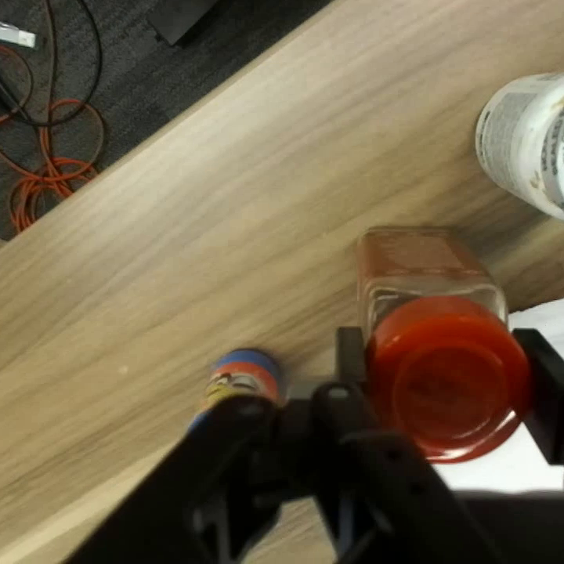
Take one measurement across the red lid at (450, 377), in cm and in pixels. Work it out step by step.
True size ≈ 4.4 cm
Endpoints: (383, 320), (512, 430)
Size in the image = √((512 - 383)² + (430 - 320)²) = 170 px
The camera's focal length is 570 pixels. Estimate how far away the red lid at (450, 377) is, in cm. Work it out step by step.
Distance from the camera = focal length × true size / size in the image = 570 × 4.4 / 170 = 14.8 cm
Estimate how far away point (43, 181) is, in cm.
130.7
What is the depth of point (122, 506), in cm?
9.1
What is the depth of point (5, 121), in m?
1.27
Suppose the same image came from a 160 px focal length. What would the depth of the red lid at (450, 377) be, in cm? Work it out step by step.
Distance from the camera = focal length × true size / size in the image = 160 × 4.4 / 170 = 4.1 cm
